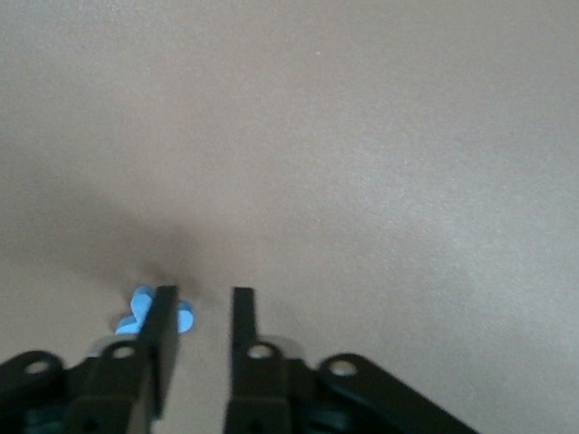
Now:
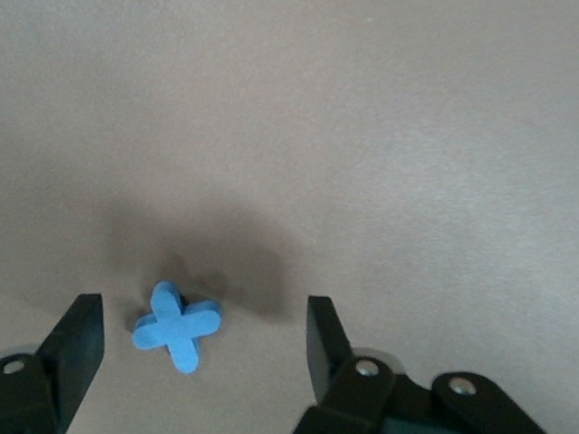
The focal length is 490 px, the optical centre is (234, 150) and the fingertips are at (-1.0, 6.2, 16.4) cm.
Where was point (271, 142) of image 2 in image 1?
[235, 161]
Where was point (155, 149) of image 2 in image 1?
[133, 168]
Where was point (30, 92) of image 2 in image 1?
[22, 120]
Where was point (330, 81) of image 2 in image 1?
[285, 106]
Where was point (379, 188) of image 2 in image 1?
[331, 199]
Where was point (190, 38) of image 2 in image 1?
[162, 71]
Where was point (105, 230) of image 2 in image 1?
[91, 240]
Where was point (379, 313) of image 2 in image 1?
[334, 310]
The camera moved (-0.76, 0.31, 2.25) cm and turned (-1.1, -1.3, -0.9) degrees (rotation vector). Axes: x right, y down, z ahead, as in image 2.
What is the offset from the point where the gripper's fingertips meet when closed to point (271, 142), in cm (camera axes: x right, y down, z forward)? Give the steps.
Same point in image 1: (235, 161)
Lens distortion: small
Without the rotation = (235, 161) rotated by (1.1, 1.3, 0.9) degrees = (246, 152)
Parallax in x = 246 - 271 = -25 px
Pixels from centre = 246 - 234 = 12 px
Depth = (focal length × move right - pixels from centre × move ahead) / parallax = (490 × (-0.76) - 12 × 2.25) / (-25) = (-372.4 - 27) / (-25) = -399.4 / (-25) = 16.0 cm
Right of the camera = (x - centre x) × depth / focal length = (271 - 234) × 16.0 / 490 = 1.2 cm
Down from the camera = (y - centre y) × depth / focal length = (142 - 150) × 16.0 / 490 = -0.3 cm
Offset = (right, down, depth) - fingertips = (1.2, -0.3, 16.0) - (-1.0, 6.2, 16.4) = (2.2, -6.5, -0.4) cm
Between the fingers? no
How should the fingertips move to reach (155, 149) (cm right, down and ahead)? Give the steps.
Same point in image 1: (133, 168)
Lens distortion: small
Without the rotation = (133, 168) rotated by (1.1, 1.3, 0.9) degrees = (144, 157)
Parallax in x = 144 - 155 = -11 px
Pixels from centre = 144 - 234 = -90 px
Depth = (focal length × move right - pixels from centre × move ahead) / parallax = (490 × (-0.76) - (-90) × 2.25) / (-11) = (-372.4 - (-202.5)) / (-11) = -169.9 / (-11) = 15.4 cm
Right of the camera = (x - centre x) × depth / focal length = (155 - 234) × 15.4 / 490 = -2.5 cm
Down from the camera = (y - centre y) × depth / focal length = (149 - 150) × 15.4 / 490 = 0.0 cm
Offset = (right, down, depth) - fingertips = (-2.5, 0.0, 15.4) - (-1.0, 6.2, 16.4) = (-1.5, -6.2, -1.0) cm
Between the fingers? no
